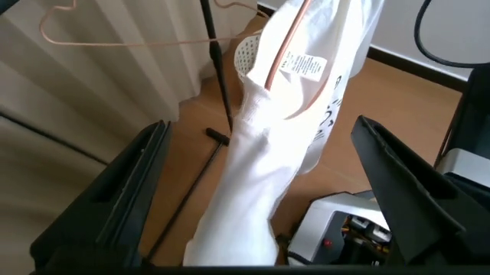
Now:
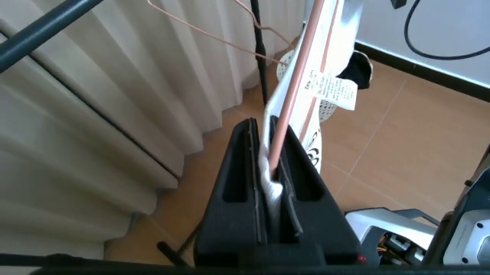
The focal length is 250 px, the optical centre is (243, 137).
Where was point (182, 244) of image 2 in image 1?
[150, 249]
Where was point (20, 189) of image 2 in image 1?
out of view
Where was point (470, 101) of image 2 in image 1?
[414, 79]
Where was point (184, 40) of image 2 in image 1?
[126, 34]
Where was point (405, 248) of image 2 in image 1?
[365, 226]
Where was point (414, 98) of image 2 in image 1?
[366, 79]
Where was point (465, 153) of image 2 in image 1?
[411, 130]
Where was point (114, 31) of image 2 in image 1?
[33, 31]
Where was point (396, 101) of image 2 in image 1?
[350, 83]
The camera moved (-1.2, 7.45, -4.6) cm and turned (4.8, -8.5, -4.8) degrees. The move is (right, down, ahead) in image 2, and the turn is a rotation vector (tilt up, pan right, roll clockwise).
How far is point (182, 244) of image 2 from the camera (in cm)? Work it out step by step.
In image 1: (150, 249)
Lens distortion: small
With the camera's turn undone = (150, 249) rotated by (-4.8, 8.5, 4.8) degrees = (178, 263)
Shift in y = 263 − 244 = 19 px
Pixels from centre = 263 − 137 = 126 px
Depth = (focal length × move down − pixels from centre × move ahead) ÷ shift = (250 × 7.45 − 126 × (-4.6)) ÷ 19 = (1862.5 − (-579.6)) ÷ 19 = 2442.1 ÷ 19 = 128.5 cm
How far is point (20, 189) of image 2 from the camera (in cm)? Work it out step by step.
In image 1: out of view, so can't triangulate
Depth by eye ≈ 71.9 cm
